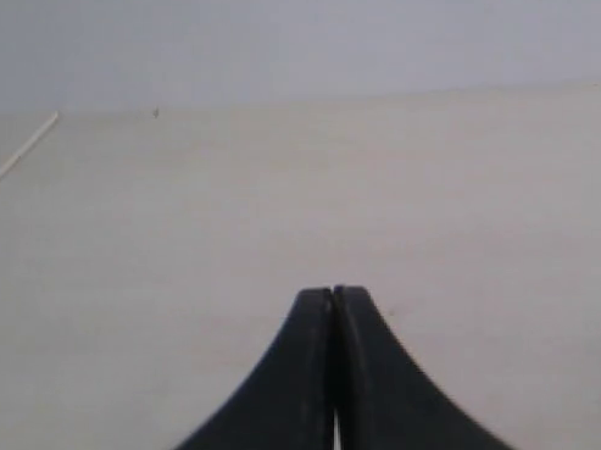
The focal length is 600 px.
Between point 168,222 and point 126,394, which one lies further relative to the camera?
point 168,222

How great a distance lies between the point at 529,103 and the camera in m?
0.584

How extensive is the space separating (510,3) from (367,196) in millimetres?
234

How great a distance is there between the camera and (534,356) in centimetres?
34.5

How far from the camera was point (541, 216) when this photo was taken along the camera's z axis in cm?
44.4

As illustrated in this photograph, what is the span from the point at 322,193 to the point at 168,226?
0.126m

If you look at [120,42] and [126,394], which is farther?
[120,42]

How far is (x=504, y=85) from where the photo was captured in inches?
23.09

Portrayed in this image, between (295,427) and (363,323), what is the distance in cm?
3.1

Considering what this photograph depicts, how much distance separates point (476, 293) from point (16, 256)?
0.342 meters

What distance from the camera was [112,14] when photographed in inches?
22.50

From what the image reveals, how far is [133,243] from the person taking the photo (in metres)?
0.474

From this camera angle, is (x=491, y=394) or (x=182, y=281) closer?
(x=491, y=394)

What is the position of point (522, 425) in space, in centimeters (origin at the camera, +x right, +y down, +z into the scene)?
(11.3, 10.1, 31.2)

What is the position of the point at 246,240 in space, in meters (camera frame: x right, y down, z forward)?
(-0.041, 0.012, 0.460)

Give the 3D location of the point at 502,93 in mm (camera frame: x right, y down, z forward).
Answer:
(210, -136, 606)

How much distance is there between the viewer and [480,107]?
58.8cm

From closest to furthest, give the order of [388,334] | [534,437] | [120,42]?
[388,334], [534,437], [120,42]

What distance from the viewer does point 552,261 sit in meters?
0.405

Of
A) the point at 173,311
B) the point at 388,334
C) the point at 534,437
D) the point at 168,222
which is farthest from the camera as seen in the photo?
the point at 168,222

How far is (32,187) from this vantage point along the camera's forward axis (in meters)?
0.556

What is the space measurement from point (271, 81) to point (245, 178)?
128 mm

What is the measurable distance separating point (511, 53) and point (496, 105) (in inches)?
2.07
